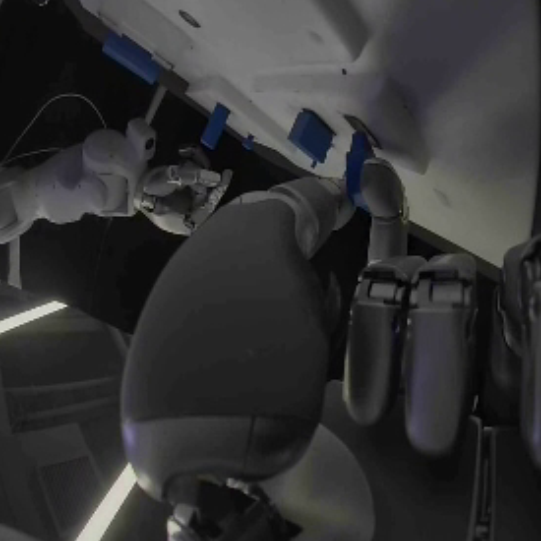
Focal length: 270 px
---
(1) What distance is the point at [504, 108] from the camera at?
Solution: 50 mm
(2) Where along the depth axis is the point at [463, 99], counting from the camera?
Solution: 60 mm
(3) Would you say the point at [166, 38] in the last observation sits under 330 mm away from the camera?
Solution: yes
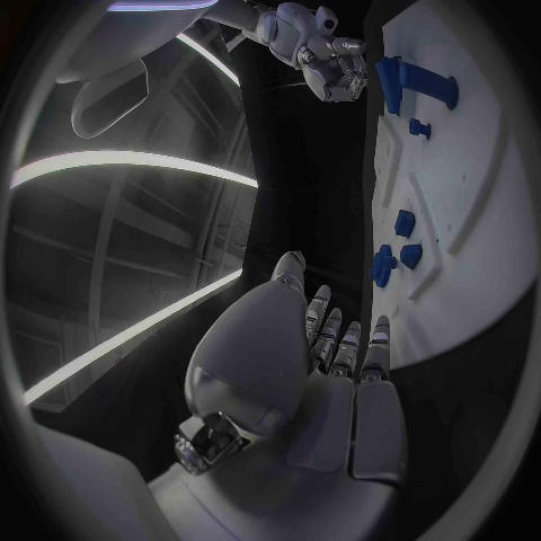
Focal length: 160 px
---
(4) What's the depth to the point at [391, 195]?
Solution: 205 mm
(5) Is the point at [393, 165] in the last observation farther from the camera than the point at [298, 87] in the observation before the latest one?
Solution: yes
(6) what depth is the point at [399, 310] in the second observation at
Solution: 147 mm
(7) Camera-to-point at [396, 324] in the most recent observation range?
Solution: 150 mm
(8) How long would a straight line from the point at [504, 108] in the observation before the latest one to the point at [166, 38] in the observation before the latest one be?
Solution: 201 mm
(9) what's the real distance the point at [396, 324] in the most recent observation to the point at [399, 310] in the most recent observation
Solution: 15 mm
